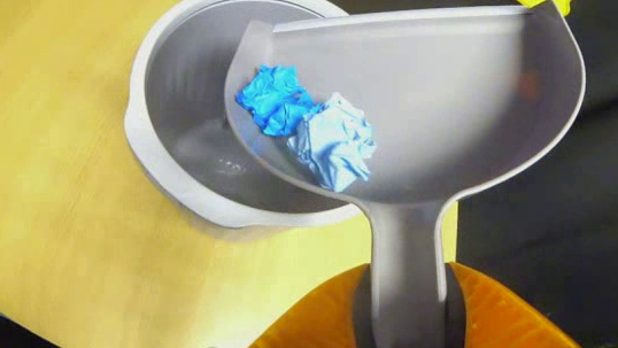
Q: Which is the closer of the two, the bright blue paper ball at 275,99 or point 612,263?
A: It's the bright blue paper ball at 275,99.
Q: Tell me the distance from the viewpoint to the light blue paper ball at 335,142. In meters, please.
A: It's 0.172 meters away.
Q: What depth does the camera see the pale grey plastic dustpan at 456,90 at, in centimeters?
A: 16.1 centimeters from the camera.
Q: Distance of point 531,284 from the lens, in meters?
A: I'd say 0.525 meters.
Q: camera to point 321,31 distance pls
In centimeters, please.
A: Depth: 18.6 centimeters.
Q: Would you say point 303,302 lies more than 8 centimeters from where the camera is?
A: yep
